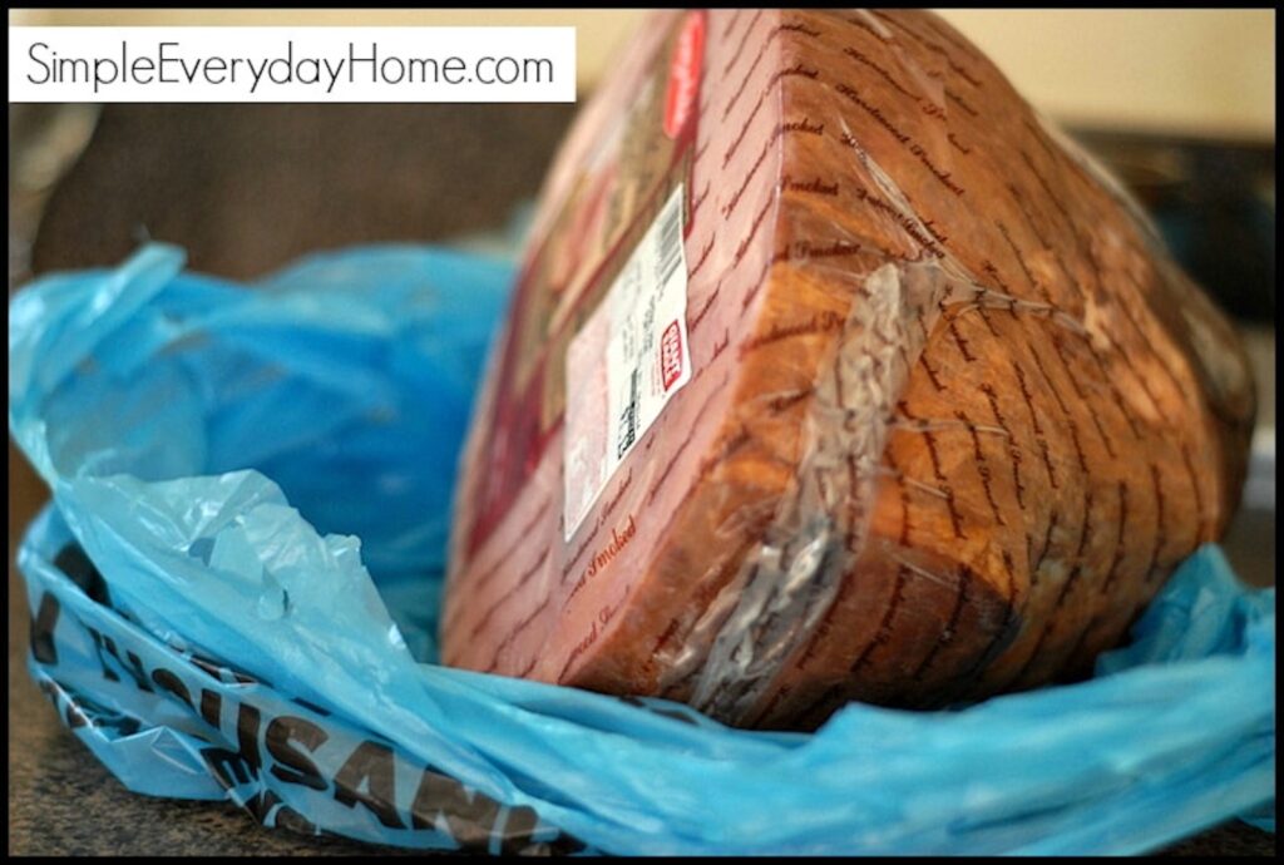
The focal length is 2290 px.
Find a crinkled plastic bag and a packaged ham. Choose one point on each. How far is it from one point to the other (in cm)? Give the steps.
Crinkled plastic bag: at (332, 596), depth ≈ 59.8 cm
Packaged ham: at (834, 387), depth ≈ 55.8 cm
Difference in the image plane ≈ 13.8 cm
Depth difference = 59.8 − 55.8 = 4.0 cm
Total distance = √(difference in the image plane² + depth difference²) = √(13.8² + 4.0²) = 14.4 cm
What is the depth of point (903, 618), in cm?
57.3
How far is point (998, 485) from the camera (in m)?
0.576
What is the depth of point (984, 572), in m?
0.570
